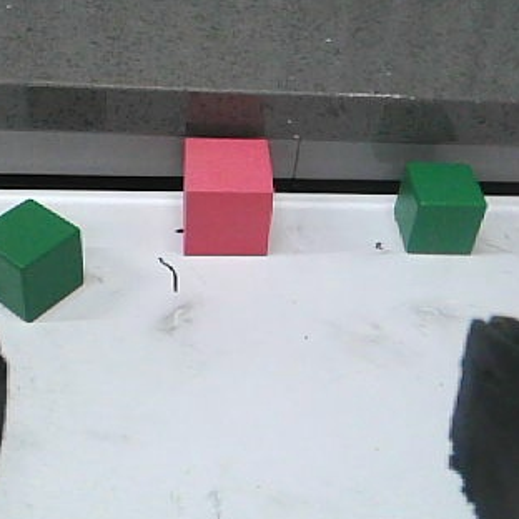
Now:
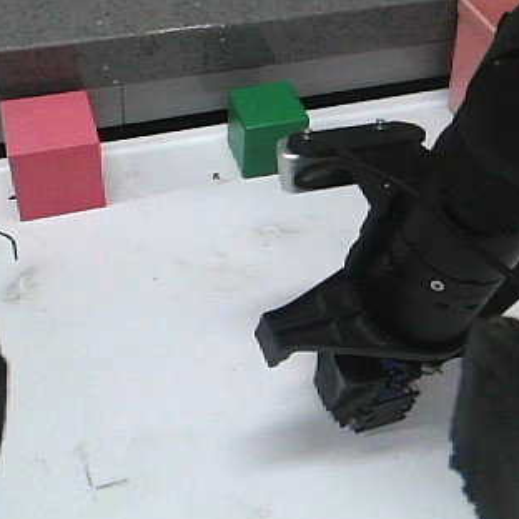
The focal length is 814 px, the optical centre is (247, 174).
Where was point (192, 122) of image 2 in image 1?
[362, 187]
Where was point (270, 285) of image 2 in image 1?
[422, 368]
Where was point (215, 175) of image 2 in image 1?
[377, 245]
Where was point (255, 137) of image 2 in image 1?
[426, 214]
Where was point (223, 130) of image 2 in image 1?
[392, 201]
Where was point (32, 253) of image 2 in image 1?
[191, 288]
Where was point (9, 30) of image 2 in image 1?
[207, 72]
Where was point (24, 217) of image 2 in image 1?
[187, 251]
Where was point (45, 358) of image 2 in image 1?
[191, 395]
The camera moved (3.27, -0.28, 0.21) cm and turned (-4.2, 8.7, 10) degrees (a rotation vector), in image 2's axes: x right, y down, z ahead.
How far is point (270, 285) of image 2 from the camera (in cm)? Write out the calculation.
Same point in image 1: (422, 368)
Lens distortion: small
Corrected for the turn = (422, 368) rotated by (4.2, -8.7, -10) degrees = (320, 281)
Shift in x = 320 - 270 = 50 px
Pixels from centre = 320 - 247 = 73 px
Depth = (focal length * move right - pixels from centre * move ahead) / shift = (814 * 3.27 - 73 * 0.21) / 50 = (2661.78 - 15.33) / 50 = 2646.45 / 50 = 52.9 cm
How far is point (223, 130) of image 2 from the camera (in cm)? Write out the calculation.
Same point in image 1: (392, 201)
Lens distortion: small
Corrected for the turn = (392, 201) rotated by (4.2, -8.7, -10) degrees = (265, 127)
Shift in x = 265 - 223 = 42 px
Pixels from centre = 265 - 247 = 18 px
Depth = (focal length * move right - pixels from centre * move ahead) / shift = (814 * 3.27 - 18 * 0.21) / 42 = (2661.78 - 3.78) / 42 = 2658 / 42 = 63.3 cm
